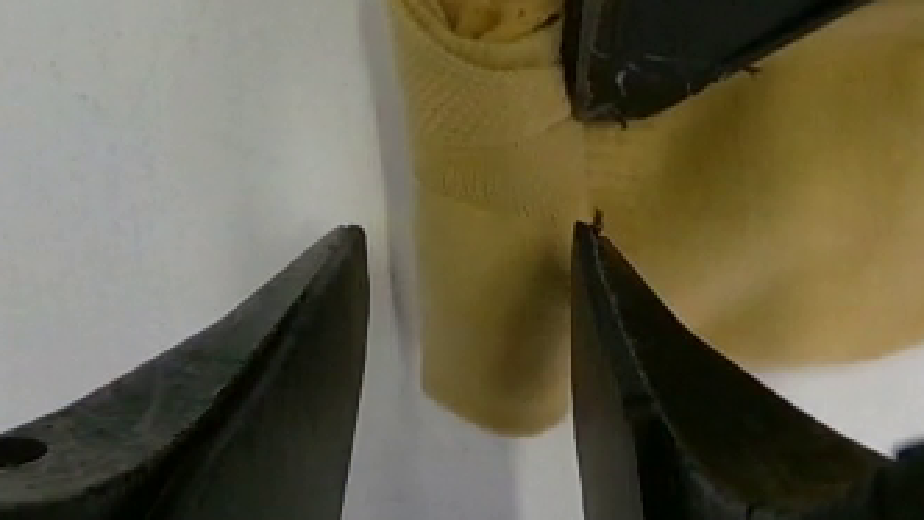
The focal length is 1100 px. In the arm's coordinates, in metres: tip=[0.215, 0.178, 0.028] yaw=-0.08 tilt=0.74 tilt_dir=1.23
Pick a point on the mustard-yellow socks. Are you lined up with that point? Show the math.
Mustard-yellow socks: pixel (844, 184)
Where the gripper would land, going straight down: (450, 236)
Error right in the picture ≈ 0.062 m
Error up in the picture ≈ 0.005 m
Picture right, in the arm's axes = (cos(yaw), sin(yaw)) = (cos(-0.08), sin(-0.08)) = (0.997, -0.080)
Picture up, in the arm's axes = (-sin(yaw), cos(yaw)) = (0.080, 0.997)
Move = error right · picture right + error up · picture up = 0.062 · (0.997, -0.080) + 0.005 · (0.080, 0.997) = (0.062, 0.000) m
Target = tip + move = (0.215, 0.178) + (0.062, 0.000) = (0.277, 0.178) m
Length of the move = √(0.062² + 0.000²) = 0.062 m
Lined up (within 0.02 m)? 0.062 ≥ 0.02, so no
